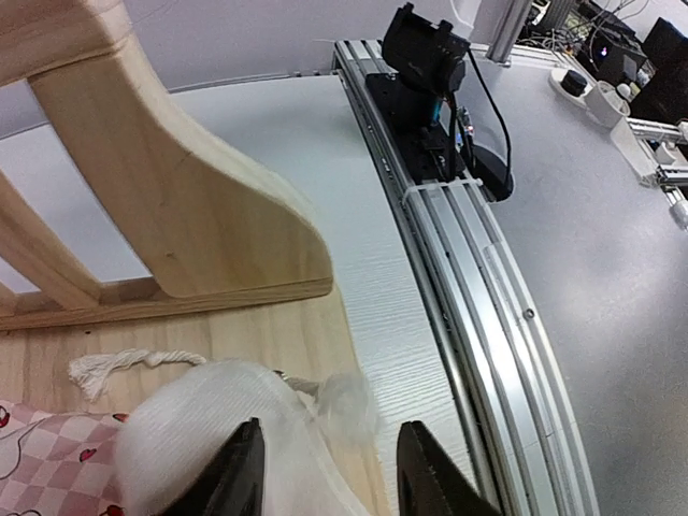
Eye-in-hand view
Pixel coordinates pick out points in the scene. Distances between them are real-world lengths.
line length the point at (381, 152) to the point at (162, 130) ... 368 millimetres
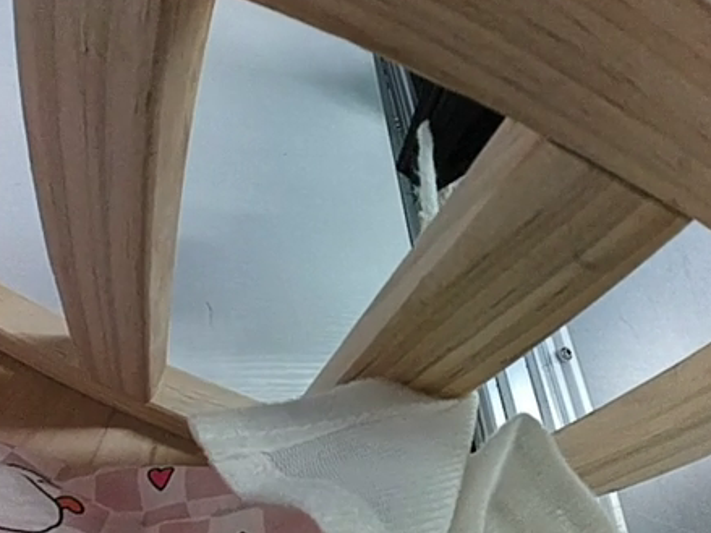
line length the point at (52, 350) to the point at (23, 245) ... 169 millimetres
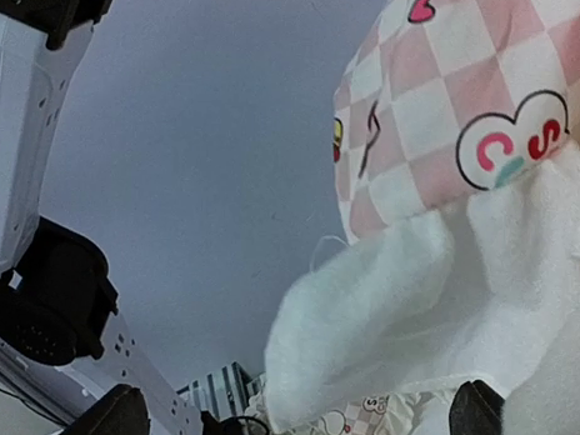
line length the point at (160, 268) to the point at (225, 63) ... 277 millimetres
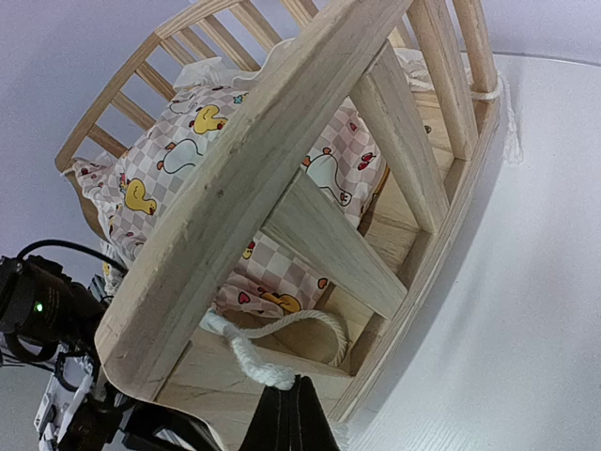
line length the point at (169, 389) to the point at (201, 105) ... 309 millimetres
